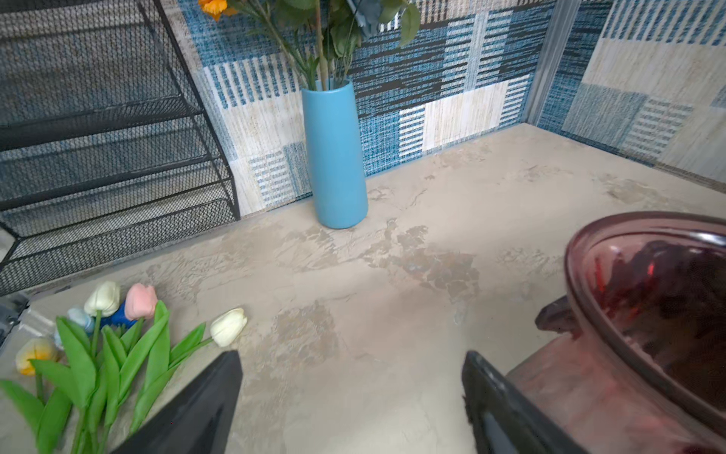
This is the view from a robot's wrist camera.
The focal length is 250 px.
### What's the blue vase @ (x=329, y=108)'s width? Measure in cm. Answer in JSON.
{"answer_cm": 8.4}

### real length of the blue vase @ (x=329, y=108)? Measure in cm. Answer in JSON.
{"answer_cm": 20.7}

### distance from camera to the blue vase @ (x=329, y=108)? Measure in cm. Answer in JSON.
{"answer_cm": 33.7}

